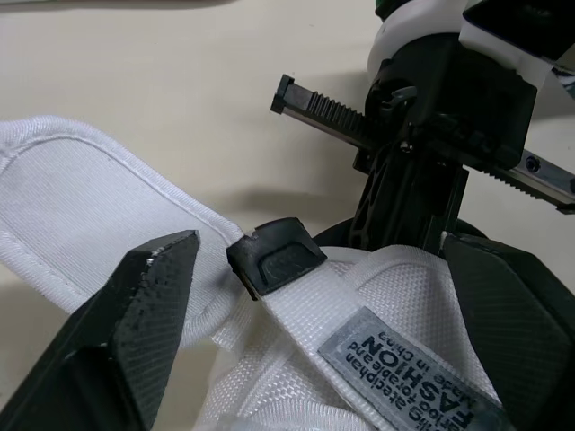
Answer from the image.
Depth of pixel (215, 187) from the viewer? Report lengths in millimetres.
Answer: 174
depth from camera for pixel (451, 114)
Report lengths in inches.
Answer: 4.1
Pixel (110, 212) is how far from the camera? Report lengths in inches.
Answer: 4.0
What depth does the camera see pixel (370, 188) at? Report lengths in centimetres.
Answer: 13.3
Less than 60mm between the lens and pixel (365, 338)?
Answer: No
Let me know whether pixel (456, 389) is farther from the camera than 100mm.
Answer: No
